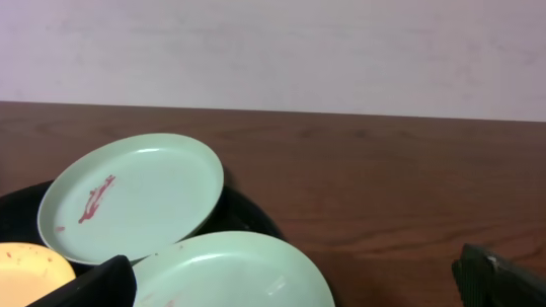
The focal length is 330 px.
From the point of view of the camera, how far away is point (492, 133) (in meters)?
0.547

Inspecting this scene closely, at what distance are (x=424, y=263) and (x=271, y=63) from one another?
0.400 meters

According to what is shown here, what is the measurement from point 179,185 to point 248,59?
28.6 cm

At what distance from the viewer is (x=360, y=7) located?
0.514 m

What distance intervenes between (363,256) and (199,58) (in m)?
0.432

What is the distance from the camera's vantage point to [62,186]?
0.359 m

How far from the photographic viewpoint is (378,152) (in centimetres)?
48.6

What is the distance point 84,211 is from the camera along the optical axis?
1.141 feet

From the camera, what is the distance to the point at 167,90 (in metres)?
0.612

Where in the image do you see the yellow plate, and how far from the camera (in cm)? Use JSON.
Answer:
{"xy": [5, 274], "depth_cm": 29.1}

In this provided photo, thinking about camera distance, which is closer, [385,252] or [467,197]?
[385,252]

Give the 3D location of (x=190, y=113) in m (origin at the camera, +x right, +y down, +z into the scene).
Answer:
(-0.148, -0.072, 0.606)

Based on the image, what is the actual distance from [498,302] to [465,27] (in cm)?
56.2

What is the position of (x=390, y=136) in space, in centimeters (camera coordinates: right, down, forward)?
(19.4, -2.8, 53.3)

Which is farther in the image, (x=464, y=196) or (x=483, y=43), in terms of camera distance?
(x=483, y=43)

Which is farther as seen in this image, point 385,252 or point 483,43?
point 483,43

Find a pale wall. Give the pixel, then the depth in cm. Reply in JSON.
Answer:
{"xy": [289, 36], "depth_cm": 54.6}

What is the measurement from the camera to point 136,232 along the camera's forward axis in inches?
12.81

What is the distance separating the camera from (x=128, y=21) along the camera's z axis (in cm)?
55.6
